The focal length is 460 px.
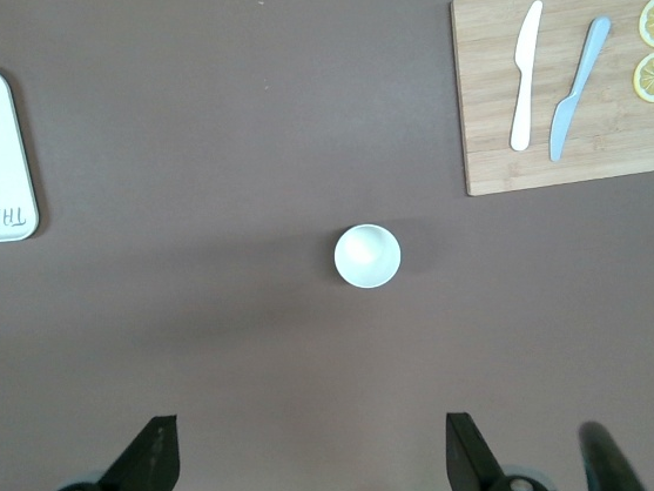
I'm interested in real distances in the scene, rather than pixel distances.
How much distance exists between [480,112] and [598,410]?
18.10 inches

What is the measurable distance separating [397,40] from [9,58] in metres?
0.484

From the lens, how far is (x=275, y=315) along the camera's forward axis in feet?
2.065

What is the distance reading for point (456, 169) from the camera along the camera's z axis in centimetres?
58.6

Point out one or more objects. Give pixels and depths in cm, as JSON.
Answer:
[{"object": "white knife", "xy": [526, 74], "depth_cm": 55.2}, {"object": "grey knife", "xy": [579, 86], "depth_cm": 54.9}, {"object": "bamboo cutting board", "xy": [586, 149], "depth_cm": 56.5}]

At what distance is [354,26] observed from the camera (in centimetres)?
56.0

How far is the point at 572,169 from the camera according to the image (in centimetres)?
57.0

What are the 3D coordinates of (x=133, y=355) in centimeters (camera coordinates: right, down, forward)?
(-27.5, 15.6, 64.8)

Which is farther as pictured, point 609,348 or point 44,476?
point 44,476

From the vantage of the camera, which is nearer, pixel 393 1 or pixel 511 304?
pixel 393 1

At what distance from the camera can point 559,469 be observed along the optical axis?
0.656 meters

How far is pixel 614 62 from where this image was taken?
0.544 m

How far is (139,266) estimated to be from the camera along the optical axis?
62.4cm

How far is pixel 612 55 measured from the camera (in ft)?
1.782

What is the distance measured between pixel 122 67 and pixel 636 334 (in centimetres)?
77.3

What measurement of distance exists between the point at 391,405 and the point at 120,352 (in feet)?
1.293

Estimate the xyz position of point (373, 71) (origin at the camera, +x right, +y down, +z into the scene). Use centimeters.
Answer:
(5.9, -21.7, 56.8)
